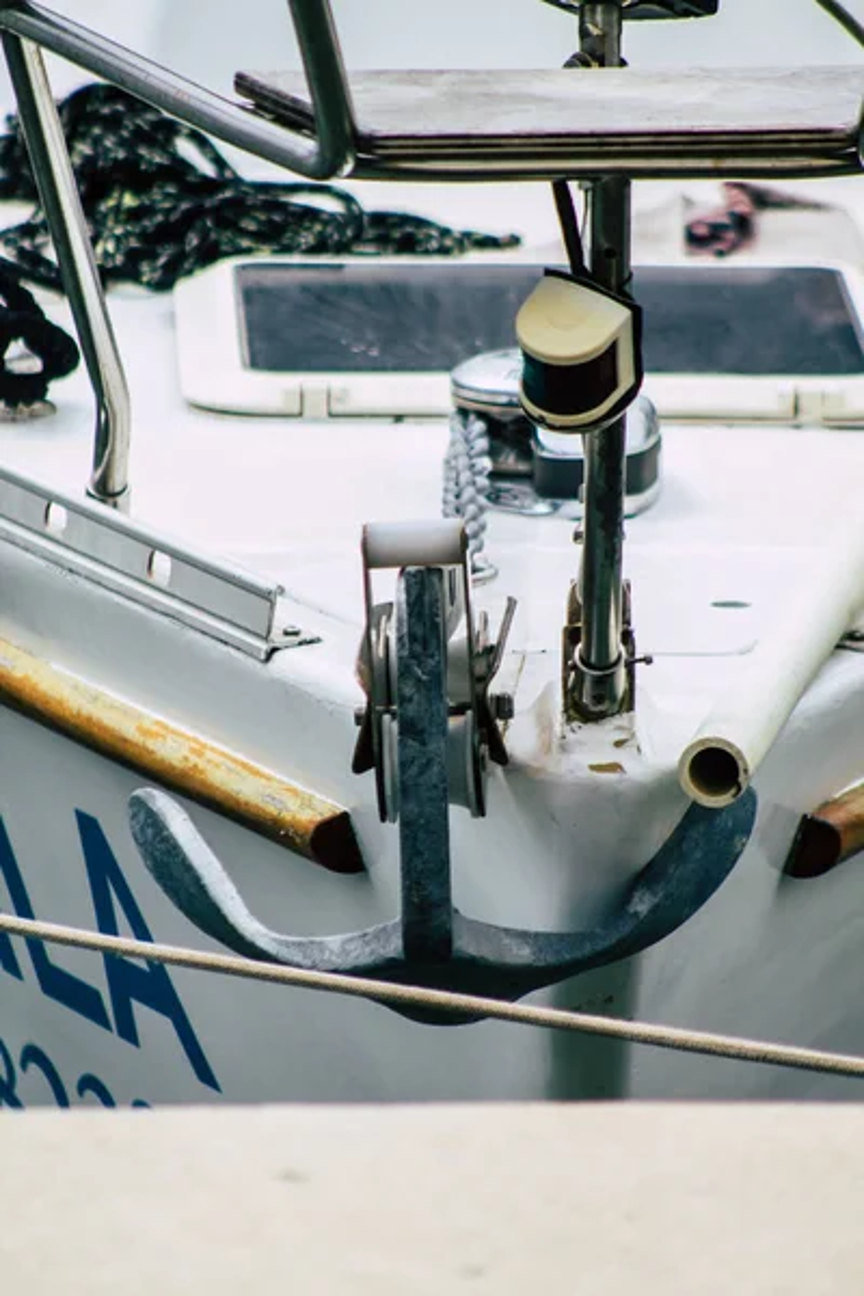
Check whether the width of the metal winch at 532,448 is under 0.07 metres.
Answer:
no
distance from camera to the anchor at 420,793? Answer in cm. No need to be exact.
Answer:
188 centimetres
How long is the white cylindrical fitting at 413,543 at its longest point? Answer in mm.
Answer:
60 millimetres
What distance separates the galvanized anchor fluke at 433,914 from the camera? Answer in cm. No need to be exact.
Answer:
191 centimetres
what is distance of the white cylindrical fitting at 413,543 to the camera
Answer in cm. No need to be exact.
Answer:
181 centimetres
